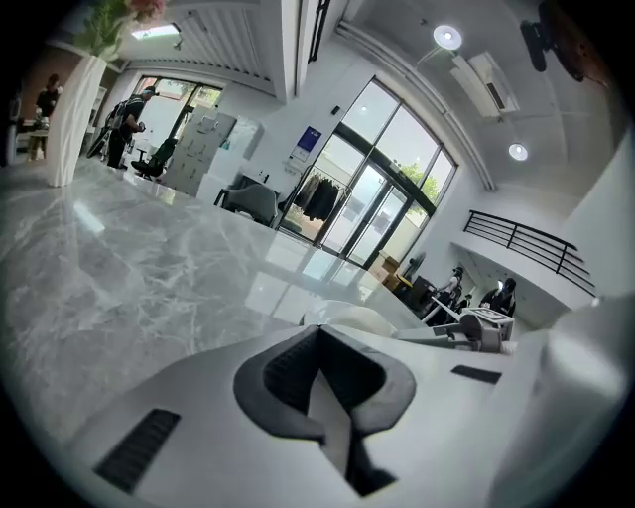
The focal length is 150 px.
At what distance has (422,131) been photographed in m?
2.81

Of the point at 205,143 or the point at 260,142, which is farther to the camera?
the point at 260,142

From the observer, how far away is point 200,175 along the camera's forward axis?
2.03 metres

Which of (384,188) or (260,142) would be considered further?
(384,188)

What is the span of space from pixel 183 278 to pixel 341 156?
139.64 inches

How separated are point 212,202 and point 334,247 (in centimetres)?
276.2

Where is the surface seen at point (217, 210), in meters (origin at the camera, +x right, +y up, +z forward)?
(-0.261, 0.114, 0.348)

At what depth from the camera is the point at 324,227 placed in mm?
3444

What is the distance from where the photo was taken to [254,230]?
14.81 inches

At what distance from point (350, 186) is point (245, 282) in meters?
3.45

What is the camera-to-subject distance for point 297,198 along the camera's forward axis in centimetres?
278.2

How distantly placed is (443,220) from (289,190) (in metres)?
4.19

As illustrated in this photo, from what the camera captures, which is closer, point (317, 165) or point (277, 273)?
point (277, 273)

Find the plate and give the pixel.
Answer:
[347,316]

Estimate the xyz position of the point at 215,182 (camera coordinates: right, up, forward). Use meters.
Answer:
(-1.660, 1.186, 2.069)

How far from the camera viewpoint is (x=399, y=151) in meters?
2.97

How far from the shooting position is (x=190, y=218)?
0.793 ft

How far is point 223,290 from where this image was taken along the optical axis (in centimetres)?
15.8
